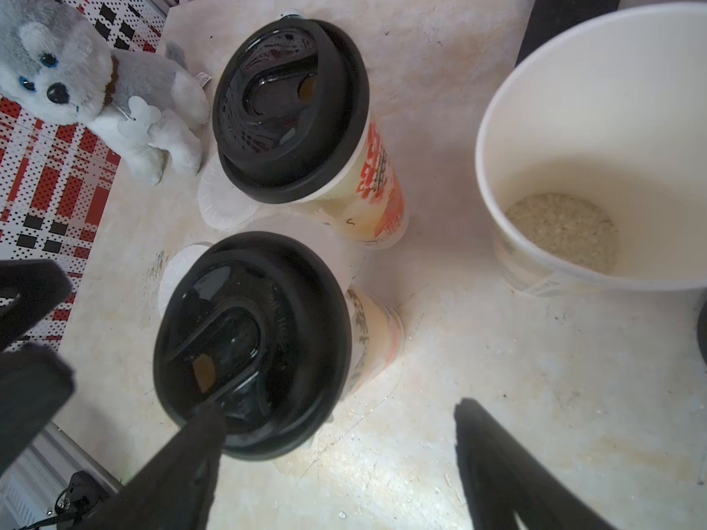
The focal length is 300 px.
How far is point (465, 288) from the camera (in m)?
0.26
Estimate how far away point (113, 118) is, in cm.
36.8
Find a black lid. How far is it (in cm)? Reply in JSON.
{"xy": [251, 341], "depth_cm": 12.2}
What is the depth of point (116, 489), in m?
0.38
